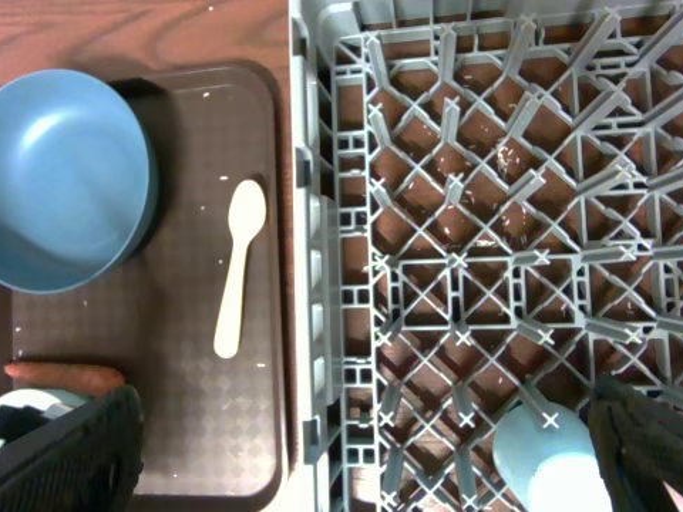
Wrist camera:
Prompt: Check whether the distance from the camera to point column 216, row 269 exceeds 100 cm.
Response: No.

